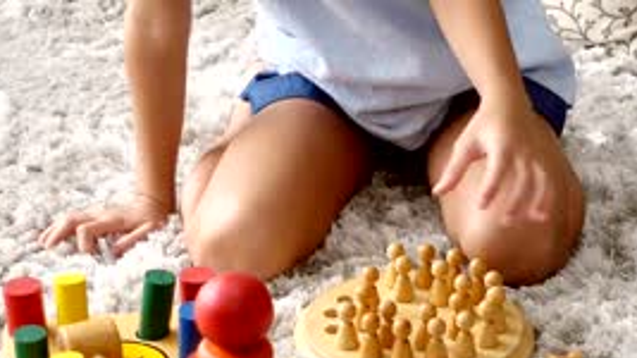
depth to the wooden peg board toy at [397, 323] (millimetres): 1756
